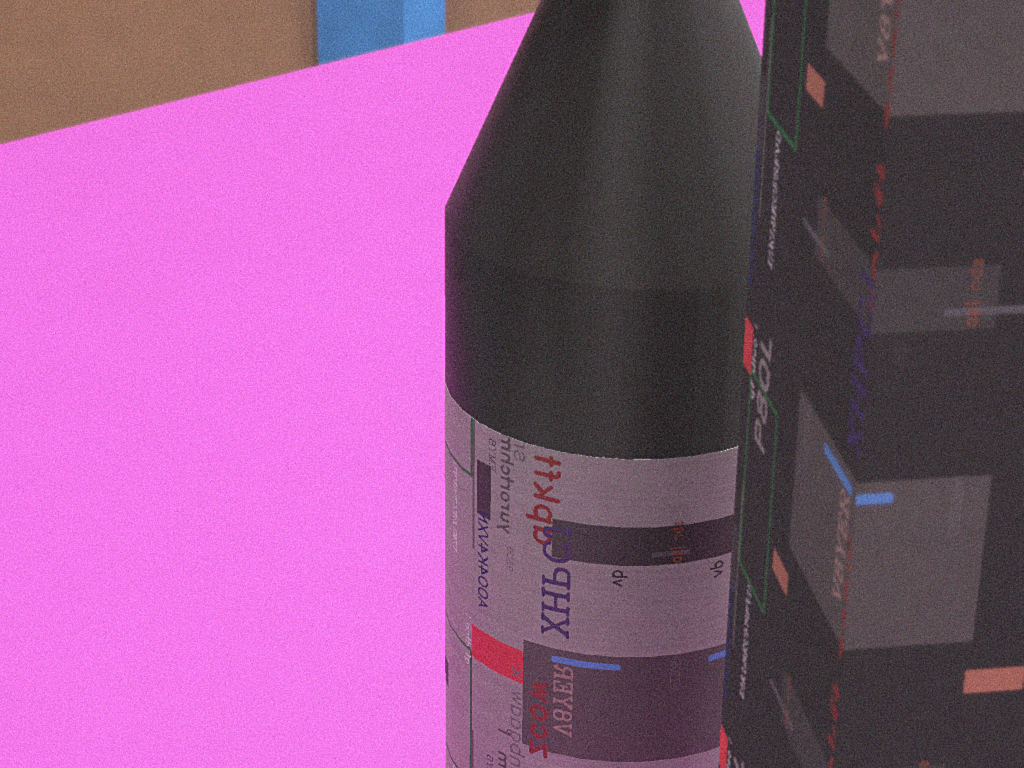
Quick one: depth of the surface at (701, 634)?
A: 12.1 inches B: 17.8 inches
B
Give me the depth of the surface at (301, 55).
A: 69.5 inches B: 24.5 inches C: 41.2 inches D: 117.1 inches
D
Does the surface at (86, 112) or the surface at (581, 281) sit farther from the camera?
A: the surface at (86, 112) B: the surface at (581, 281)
A
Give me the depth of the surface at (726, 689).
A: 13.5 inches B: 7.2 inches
A
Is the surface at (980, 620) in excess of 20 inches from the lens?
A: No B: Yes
A
